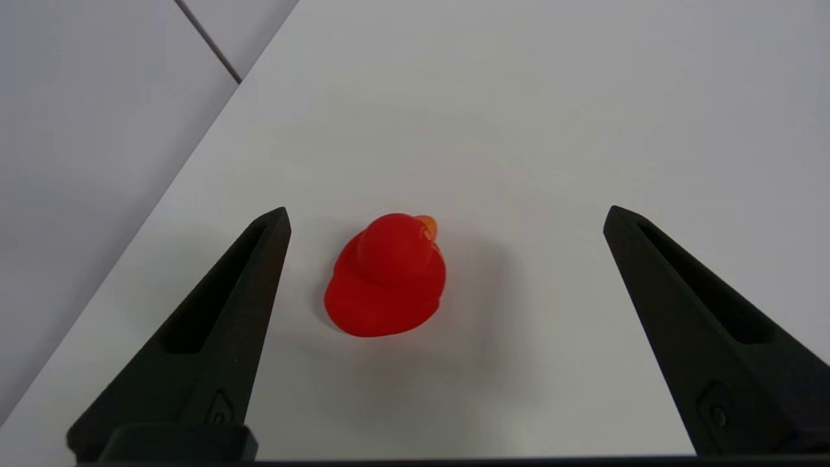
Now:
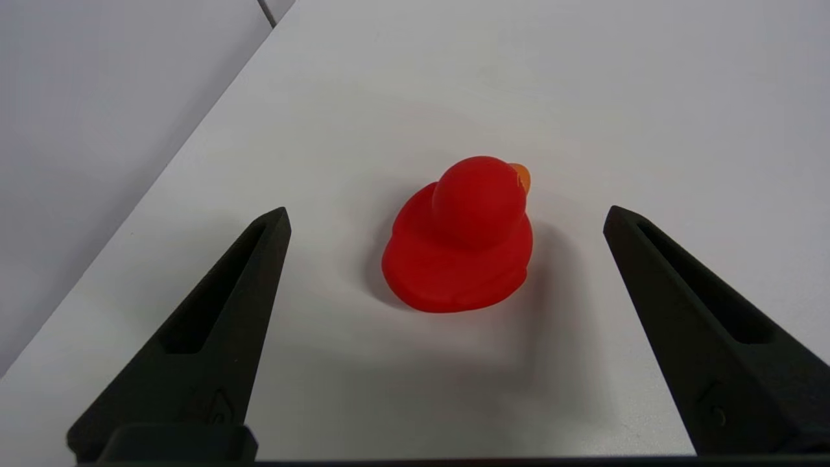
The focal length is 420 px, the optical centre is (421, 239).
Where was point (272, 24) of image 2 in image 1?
[238, 81]
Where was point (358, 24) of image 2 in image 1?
[311, 81]
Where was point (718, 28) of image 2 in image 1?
[610, 85]
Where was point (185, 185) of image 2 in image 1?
[163, 228]
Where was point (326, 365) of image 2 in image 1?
[283, 381]
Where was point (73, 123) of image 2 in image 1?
[65, 184]
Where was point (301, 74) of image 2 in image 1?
[263, 127]
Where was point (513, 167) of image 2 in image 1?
[421, 220]
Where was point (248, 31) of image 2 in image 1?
[215, 88]
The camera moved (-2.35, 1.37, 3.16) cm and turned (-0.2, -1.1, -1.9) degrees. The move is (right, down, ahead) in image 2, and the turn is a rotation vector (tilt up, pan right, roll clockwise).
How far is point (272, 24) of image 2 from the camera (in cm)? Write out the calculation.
Match in image 1: (238, 81)
Lens distortion: small
Corrected for the turn = (238, 81) rotated by (0.2, 1.1, 1.9) degrees = (253, 75)
Shift in y = 75 - 24 = 51 px
Pixels from centre = 75 - 239 = -164 px
Depth = (focal length * move down - pixels from centre * move ahead) / shift = (420 * 1.37 - (-164) * 3.16) / 51 = (575.4 - (-518.24)) / 51 = 1093.64 / 51 = 21.4 cm
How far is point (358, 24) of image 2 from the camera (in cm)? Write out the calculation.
Match in image 1: (311, 81)
Lens distortion: small
Corrected for the turn = (311, 81) rotated by (0.2, 1.1, 1.9) degrees = (325, 77)
Shift in y = 77 - 24 = 53 px
Pixels from centre = 77 - 239 = -162 px
Depth = (focal length * move down - pixels from centre * move ahead) / shift = (420 * 1.37 - (-162) * 3.16) / 53 = (575.4 - (-511.92)) / 53 = 1087.32 / 53 = 20.5 cm
